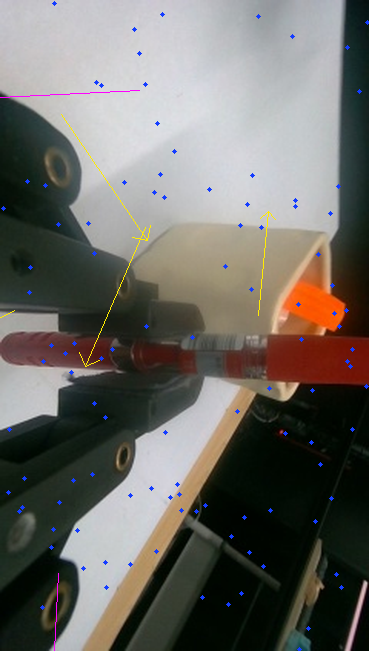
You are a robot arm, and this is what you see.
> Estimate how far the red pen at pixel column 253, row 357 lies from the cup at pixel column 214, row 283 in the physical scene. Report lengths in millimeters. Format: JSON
{"answer_mm": 92}
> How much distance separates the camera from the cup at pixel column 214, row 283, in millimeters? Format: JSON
{"answer_mm": 173}
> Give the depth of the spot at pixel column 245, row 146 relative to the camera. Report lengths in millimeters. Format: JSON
{"answer_mm": 294}
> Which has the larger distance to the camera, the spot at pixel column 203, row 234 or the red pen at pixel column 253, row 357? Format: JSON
{"answer": "spot at pixel column 203, row 234"}
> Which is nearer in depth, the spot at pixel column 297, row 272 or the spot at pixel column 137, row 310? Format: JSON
{"answer": "spot at pixel column 137, row 310"}
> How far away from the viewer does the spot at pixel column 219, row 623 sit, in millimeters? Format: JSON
{"answer_mm": 1224}
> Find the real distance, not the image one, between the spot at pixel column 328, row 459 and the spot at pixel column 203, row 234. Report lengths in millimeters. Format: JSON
{"answer_mm": 1799}
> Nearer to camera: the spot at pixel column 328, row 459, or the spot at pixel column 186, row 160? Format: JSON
{"answer": "spot at pixel column 186, row 160"}
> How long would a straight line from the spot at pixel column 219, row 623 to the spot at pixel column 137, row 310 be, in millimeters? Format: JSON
{"answer_mm": 1601}
